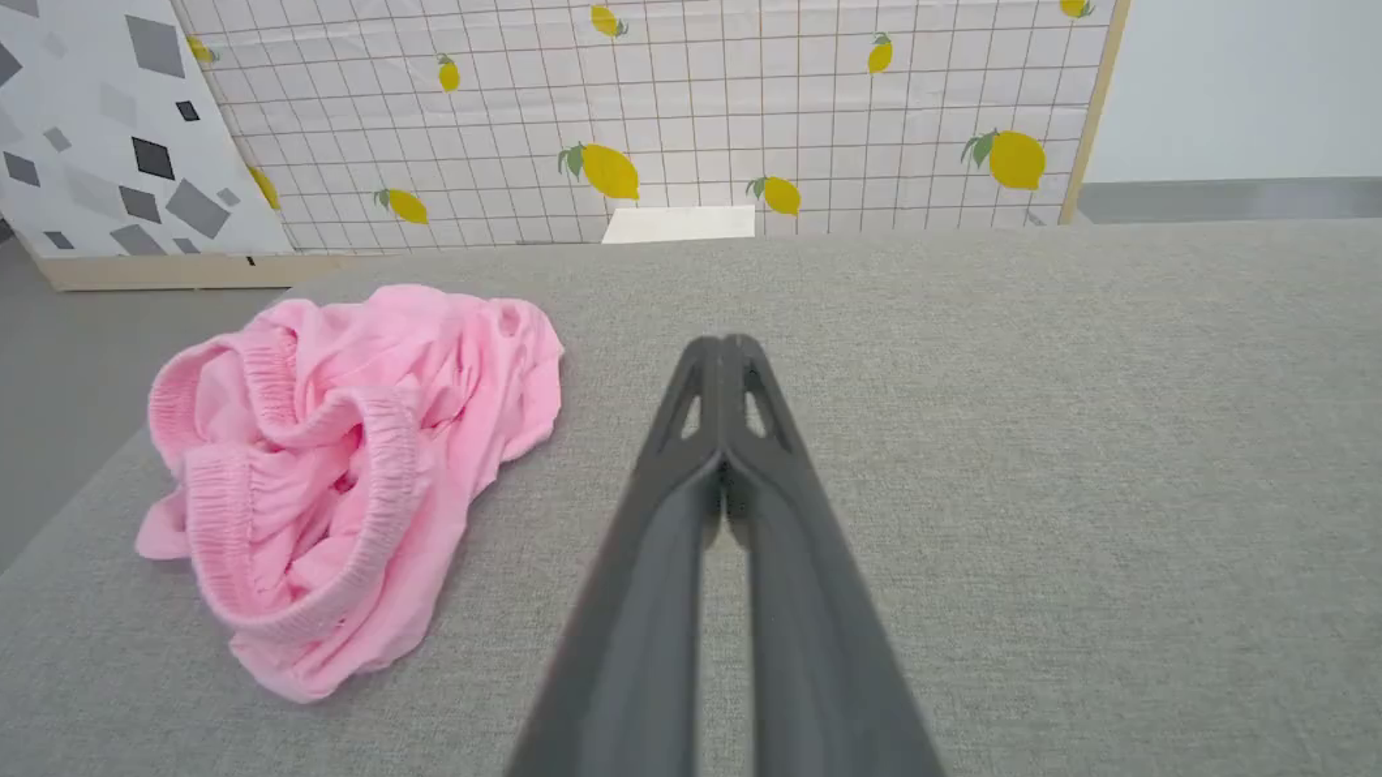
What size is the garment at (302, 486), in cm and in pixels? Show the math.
True size ≈ 16.0 cm
Edge pixels: (220, 620), (426, 287)
Size in the image = √((426 - 220)² + (620 - 287)²) = 392 px
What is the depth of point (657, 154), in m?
0.930
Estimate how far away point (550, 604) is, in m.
0.234
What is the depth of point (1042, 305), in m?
0.355
